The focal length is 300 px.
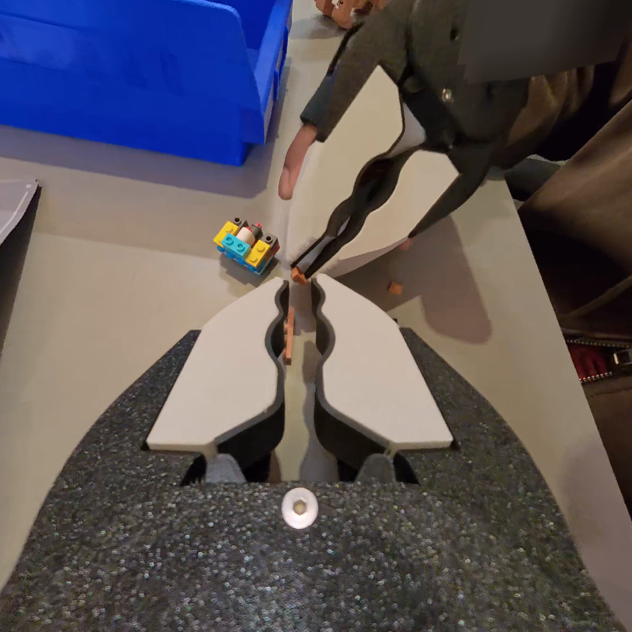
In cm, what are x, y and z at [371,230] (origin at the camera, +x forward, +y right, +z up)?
(14.7, 2.7, 4.2)

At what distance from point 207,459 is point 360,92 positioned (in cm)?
14.6

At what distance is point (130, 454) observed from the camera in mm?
61

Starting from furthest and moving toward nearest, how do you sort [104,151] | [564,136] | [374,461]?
[564,136], [104,151], [374,461]

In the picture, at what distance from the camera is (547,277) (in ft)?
0.846

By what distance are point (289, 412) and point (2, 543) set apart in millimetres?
128

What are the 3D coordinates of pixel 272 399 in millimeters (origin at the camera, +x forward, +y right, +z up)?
(73, -11, -20)

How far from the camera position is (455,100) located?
13.6cm

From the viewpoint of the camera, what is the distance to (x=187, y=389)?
0.075 metres

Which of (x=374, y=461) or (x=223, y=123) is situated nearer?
(x=374, y=461)

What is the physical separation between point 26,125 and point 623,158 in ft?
1.400

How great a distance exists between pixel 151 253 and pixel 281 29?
0.736ft

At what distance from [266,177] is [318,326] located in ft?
0.597

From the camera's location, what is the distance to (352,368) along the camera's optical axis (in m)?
0.082

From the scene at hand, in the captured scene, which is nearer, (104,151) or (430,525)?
(430,525)

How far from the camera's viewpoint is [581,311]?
0.227 m

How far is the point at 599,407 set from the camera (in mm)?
215

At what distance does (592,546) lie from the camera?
6.54 inches

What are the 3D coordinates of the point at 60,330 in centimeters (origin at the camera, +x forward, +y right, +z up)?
(16.0, -14.1, -0.7)

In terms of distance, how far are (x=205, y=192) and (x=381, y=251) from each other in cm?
14.6

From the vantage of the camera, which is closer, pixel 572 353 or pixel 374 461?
pixel 374 461

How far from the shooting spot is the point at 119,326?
0.167 meters

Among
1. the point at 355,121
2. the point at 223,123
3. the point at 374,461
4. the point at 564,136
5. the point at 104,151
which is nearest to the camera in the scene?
the point at 374,461
